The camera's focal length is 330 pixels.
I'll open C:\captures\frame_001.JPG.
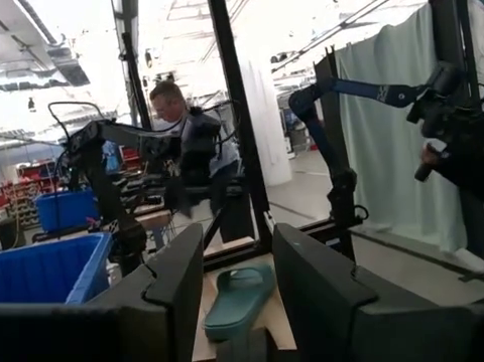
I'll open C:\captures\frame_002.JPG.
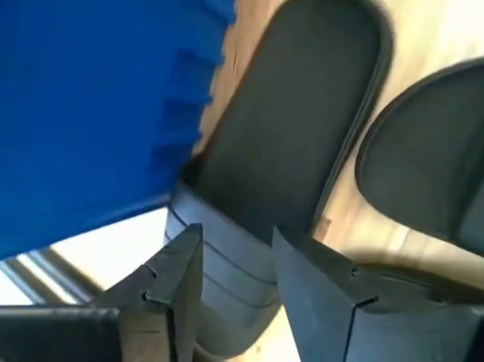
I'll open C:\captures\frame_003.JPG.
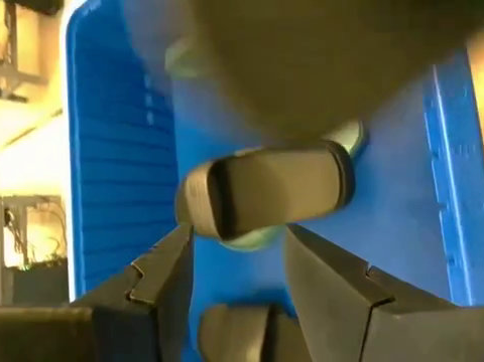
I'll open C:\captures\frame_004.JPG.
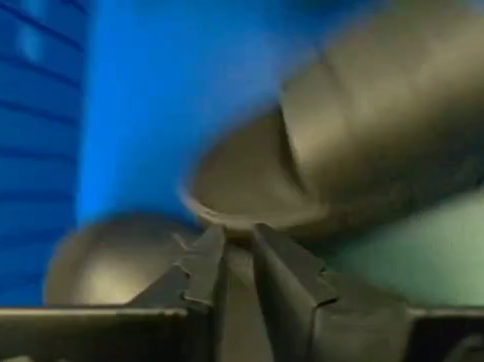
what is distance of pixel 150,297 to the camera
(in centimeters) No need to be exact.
6 cm

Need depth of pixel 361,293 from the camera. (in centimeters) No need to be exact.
6 cm

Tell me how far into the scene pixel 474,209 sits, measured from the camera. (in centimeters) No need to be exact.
16 cm

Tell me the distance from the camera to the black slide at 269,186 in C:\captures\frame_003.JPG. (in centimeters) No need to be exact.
40 cm

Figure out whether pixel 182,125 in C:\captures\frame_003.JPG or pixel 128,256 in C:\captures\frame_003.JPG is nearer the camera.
Pixel 128,256 in C:\captures\frame_003.JPG

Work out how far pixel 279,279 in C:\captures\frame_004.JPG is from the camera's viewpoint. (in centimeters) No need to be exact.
8 cm

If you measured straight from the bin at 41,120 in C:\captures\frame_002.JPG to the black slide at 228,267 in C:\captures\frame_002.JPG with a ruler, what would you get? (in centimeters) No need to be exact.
13 cm

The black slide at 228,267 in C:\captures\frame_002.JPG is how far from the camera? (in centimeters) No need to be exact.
20 cm

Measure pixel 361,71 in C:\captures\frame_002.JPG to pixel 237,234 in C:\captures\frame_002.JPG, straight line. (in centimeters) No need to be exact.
12 cm

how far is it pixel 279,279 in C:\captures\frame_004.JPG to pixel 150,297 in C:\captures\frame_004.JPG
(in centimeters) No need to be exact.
3 cm

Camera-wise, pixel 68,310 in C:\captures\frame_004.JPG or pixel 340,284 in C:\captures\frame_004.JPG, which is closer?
Pixel 68,310 in C:\captures\frame_004.JPG

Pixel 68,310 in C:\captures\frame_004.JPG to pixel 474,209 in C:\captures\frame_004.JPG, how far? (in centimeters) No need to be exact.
18 cm

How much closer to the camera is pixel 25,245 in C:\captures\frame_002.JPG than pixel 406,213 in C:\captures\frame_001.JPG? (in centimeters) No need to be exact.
309 cm

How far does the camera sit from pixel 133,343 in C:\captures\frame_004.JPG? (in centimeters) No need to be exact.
3 cm

